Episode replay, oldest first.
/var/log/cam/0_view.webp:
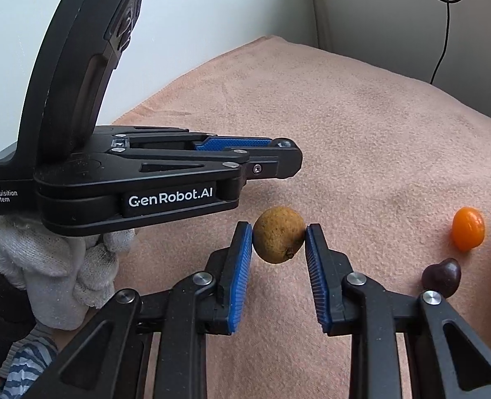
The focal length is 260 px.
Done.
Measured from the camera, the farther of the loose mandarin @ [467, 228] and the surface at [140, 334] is the loose mandarin @ [467, 228].
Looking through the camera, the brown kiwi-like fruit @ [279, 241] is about 11.7 cm away.
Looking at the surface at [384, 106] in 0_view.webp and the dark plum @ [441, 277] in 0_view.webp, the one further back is the surface at [384, 106] in 0_view.webp.
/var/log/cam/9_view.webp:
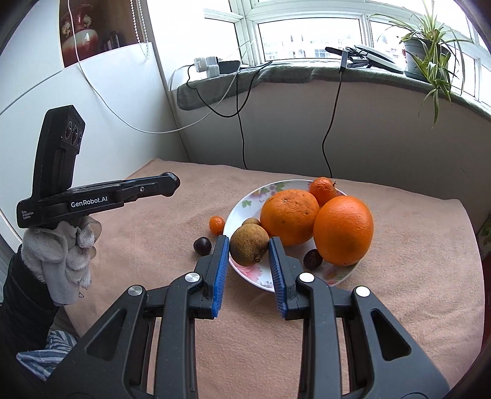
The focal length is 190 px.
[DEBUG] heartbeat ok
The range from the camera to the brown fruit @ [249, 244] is 11.5 cm.
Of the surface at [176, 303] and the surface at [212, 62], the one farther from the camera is the surface at [212, 62].
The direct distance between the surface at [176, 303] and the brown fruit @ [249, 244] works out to 6.3 cm.
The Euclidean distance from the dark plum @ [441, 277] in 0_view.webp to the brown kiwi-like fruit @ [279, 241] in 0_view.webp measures 9.5 cm.
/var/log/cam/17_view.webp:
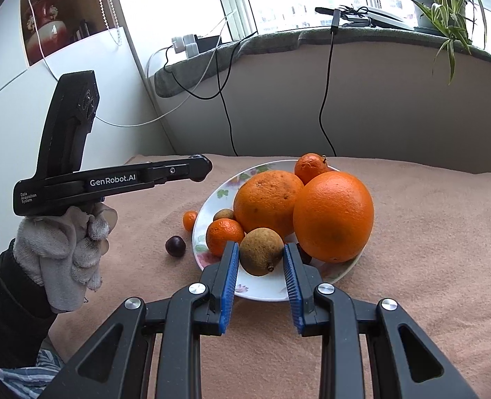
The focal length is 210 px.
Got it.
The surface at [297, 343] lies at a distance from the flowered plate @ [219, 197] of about 18.2 cm.
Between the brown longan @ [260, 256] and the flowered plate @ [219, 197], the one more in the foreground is the brown longan.
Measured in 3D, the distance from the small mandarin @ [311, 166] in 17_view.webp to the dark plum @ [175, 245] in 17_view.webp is 17.5 cm.
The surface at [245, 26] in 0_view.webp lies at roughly 33.9 cm from the camera.
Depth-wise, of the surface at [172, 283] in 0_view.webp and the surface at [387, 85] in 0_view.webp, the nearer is the surface at [172, 283] in 0_view.webp.
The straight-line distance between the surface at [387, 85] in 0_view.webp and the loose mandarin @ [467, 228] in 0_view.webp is 18.4 cm.
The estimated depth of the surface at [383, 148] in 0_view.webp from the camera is 18.4 cm.
